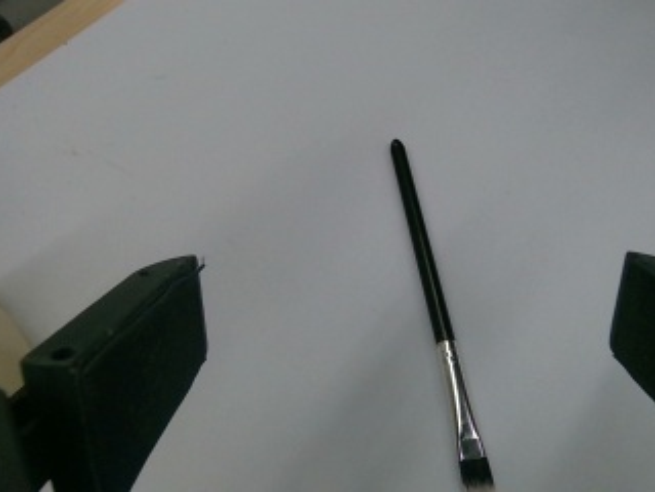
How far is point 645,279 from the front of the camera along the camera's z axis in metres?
0.078

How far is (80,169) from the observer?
25.6 centimetres

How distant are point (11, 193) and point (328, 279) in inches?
7.56

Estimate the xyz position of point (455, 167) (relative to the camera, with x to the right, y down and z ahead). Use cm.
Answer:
(6.1, -3.7, 20.6)

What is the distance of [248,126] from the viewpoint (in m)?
0.247

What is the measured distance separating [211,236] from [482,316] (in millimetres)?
128

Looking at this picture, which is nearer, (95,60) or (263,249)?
(263,249)

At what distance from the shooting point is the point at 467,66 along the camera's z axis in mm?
236

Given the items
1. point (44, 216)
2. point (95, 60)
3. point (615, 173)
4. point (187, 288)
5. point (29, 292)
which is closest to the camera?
point (187, 288)

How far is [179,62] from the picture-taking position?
0.287m

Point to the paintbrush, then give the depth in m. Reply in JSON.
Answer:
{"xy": [432, 296], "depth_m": 0.175}

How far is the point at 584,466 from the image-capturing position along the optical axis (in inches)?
5.48

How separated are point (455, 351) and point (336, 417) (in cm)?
5.0

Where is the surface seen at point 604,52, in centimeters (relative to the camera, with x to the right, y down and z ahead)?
(14.6, -10.2, 22.2)

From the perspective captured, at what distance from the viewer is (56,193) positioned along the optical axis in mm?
250

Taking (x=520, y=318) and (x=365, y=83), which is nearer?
(x=520, y=318)

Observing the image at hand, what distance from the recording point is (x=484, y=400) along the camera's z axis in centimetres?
15.5

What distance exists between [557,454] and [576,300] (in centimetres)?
5.7
